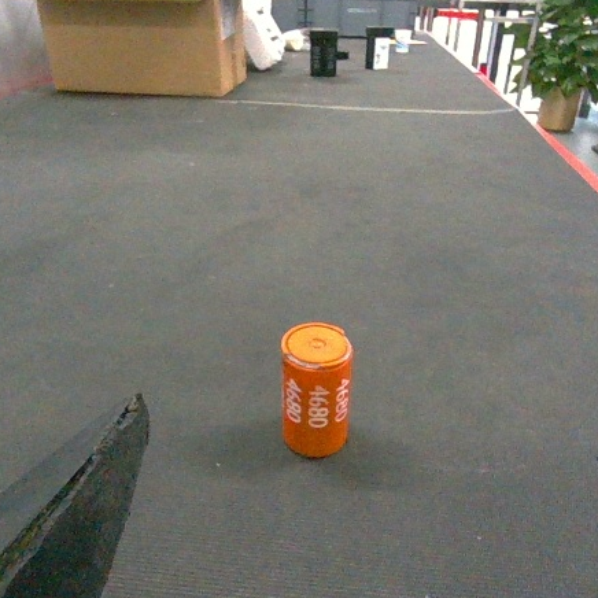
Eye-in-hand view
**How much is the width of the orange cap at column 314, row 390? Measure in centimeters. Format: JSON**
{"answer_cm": 4.3}

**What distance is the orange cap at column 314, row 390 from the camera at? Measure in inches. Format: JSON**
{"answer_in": 13.2}

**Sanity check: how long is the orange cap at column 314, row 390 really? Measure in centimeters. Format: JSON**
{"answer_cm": 9.0}

